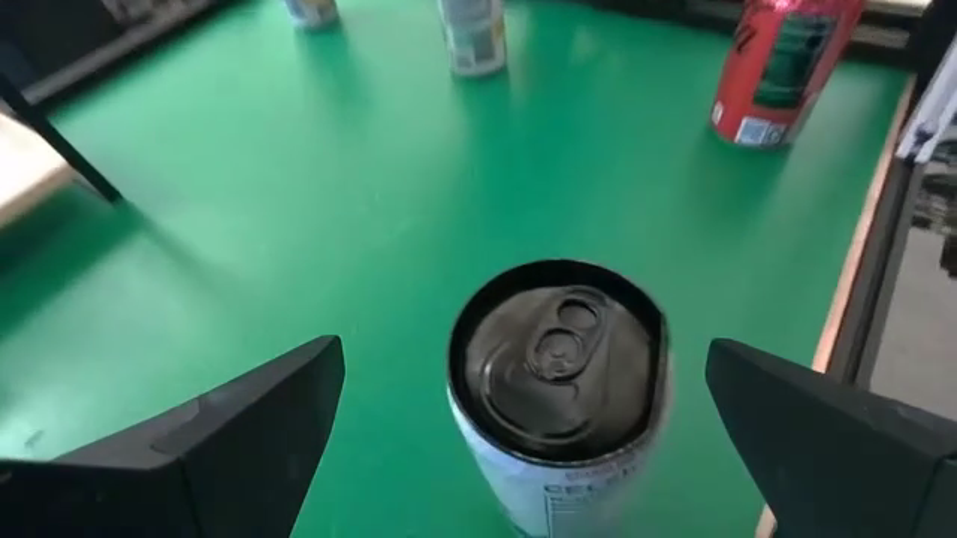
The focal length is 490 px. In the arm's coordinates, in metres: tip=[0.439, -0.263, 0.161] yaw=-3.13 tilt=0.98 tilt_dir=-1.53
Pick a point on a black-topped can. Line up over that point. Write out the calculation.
Black-topped can: at (559, 381)
Spot straight below the gripper: (526, 374)
Offset right in the image: about 0.008 m
Offset up in the image: about -0.002 m
Image right, in the arm's axes = (cos(yaw), sin(yaw)) = (cos(-3.13), sin(-3.13)) = (-1.000, -0.012)
Image up, in the arm's axes = (-sin(yaw), cos(yaw)) = (0.012, -1.000)
Move = offset right * image right + offset up * image up = 0.008 * (-1.000, -0.012) + (-0.002) * (0.012, -1.000) = (-0.008, 0.002) m
Target = tip + move = (0.439, -0.263) + (-0.008, 0.002) = (0.431, -0.261) m
Length of the move = sqrt((-0.008)^2 + 0.002^2) = 0.008 m
Lined up before the move (within 0.02 m)? 0.008 < 0.02, so yes
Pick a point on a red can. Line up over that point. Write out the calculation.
Red can: at (793, 35)
Spot straight below the gripper: (526, 374)
Offset right in the image: about 0.172 m
Offset up in the image: about 0.231 m
Image right, in the arm's axes = (cos(yaw), sin(yaw)) = (cos(-3.13), sin(-3.13)) = (-1.000, -0.012)
Image up, in the arm's axes = (-sin(yaw), cos(yaw)) = (0.012, -1.000)
Move = offset right * image right + offset up * image up = 0.172 * (-1.000, -0.012) + 0.231 * (0.012, -1.000) = (-0.169, -0.233) m
Target = tip + move = (0.439, -0.263) + (-0.169, -0.233) = (0.270, -0.496) m
Length of the move = sqrt((-0.169)^2 + (-0.233)^2) = 0.288 m
Lined up before the move (within 0.02 m)? 0.288 >= 0.02, so no
